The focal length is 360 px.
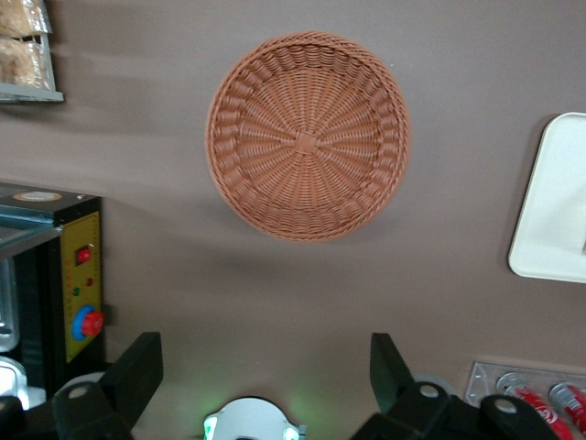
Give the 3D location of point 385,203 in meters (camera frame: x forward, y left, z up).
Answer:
(0.519, -0.131, 0.032)

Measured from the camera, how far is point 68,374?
57.1cm

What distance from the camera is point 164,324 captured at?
0.66 metres

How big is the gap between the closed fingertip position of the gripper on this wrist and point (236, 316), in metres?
0.50

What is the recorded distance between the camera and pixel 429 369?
656 mm

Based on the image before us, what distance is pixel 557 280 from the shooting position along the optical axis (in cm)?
60.1

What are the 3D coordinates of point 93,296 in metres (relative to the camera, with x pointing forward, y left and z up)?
(0.607, 0.347, -0.123)

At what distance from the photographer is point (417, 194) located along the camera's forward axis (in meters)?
0.57

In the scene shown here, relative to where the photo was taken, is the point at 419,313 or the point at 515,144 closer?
the point at 515,144

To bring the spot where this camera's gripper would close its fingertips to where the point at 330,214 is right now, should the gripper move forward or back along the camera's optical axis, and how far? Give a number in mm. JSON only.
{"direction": "forward", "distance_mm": 399}

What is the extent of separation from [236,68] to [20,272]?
41.3cm

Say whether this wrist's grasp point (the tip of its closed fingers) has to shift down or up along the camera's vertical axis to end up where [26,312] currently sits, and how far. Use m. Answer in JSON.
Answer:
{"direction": "down", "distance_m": 0.074}

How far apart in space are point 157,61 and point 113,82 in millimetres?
78

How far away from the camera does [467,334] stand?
634 millimetres

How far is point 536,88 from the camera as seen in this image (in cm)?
52.5

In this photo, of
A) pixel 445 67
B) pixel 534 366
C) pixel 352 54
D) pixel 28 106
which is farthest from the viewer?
pixel 534 366

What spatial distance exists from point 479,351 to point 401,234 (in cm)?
27.1

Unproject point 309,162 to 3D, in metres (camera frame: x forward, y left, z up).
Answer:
(0.558, -0.023, 0.097)

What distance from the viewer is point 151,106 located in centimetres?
55.6

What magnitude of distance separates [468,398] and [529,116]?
1.664ft

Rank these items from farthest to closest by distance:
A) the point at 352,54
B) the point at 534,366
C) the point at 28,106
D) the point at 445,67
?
1. the point at 534,366
2. the point at 28,106
3. the point at 445,67
4. the point at 352,54

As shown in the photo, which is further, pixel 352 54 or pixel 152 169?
pixel 152 169

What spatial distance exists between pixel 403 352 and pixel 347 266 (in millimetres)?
199

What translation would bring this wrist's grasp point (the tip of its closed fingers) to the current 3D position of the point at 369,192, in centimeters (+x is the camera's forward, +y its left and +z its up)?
(37.6, -12.4, 10.1)

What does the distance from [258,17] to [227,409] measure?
67.7 cm

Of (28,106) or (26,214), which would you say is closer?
(26,214)

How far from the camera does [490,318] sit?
2.048 feet
